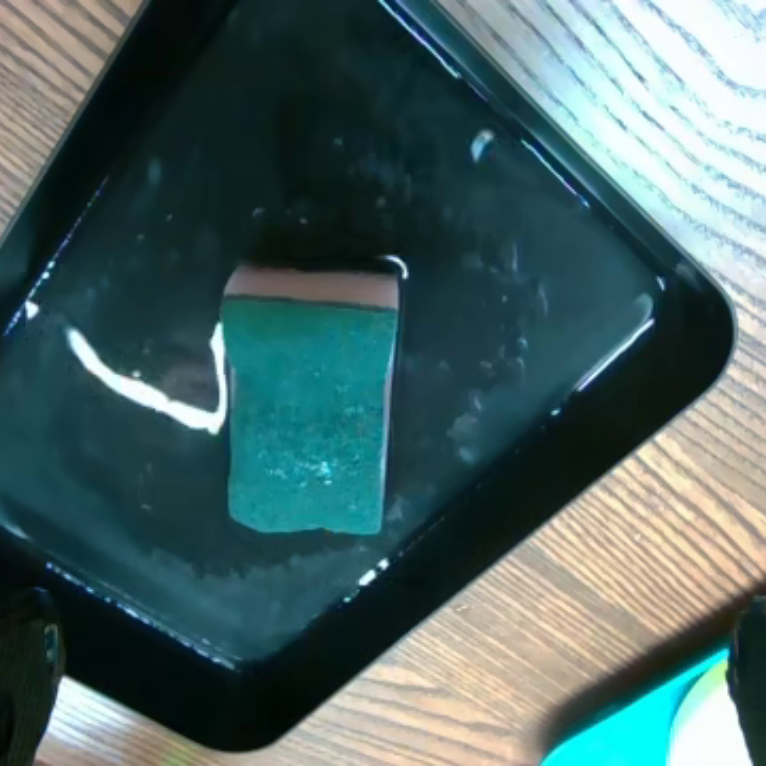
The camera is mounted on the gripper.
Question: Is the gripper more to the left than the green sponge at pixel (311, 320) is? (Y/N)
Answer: N

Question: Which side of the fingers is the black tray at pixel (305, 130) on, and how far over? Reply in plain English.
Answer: It's 2.8 cm left.

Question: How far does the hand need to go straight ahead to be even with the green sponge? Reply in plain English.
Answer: Around 12.8 cm to go.

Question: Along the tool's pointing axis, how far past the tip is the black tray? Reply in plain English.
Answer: I'd say 15.5 cm.

